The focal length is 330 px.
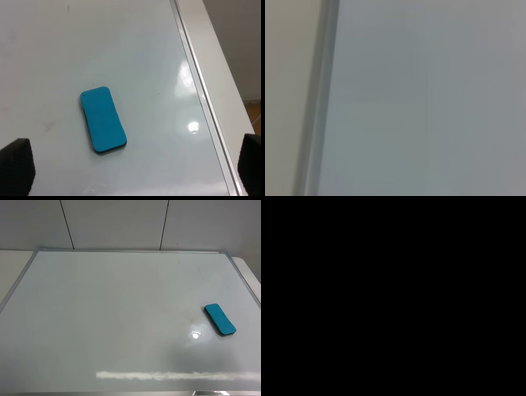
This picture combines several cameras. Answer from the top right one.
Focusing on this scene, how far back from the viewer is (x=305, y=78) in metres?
0.40

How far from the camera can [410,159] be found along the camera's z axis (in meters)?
0.36

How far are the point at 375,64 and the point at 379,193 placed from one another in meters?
0.16

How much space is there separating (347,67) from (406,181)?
0.16m

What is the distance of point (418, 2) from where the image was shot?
461 millimetres

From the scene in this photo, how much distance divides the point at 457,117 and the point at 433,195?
93mm

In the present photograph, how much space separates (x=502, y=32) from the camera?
43.5 cm

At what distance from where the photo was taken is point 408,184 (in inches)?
13.60

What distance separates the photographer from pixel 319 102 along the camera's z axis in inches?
15.32

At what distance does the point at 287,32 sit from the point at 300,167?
7.44 inches

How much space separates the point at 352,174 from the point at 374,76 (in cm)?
12.4

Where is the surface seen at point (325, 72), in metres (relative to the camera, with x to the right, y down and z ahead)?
(-0.088, -0.033, 0.409)

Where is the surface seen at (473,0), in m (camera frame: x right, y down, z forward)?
(0.107, -0.133, 0.461)

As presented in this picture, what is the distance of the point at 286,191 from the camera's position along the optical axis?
13.41 inches

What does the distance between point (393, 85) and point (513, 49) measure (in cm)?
15.9

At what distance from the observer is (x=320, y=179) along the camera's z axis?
347 millimetres

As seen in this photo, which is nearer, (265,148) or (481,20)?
(265,148)

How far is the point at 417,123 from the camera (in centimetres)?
37.7

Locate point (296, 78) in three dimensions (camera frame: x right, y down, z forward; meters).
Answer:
(-0.123, -0.025, 0.404)

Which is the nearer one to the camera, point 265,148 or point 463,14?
point 265,148
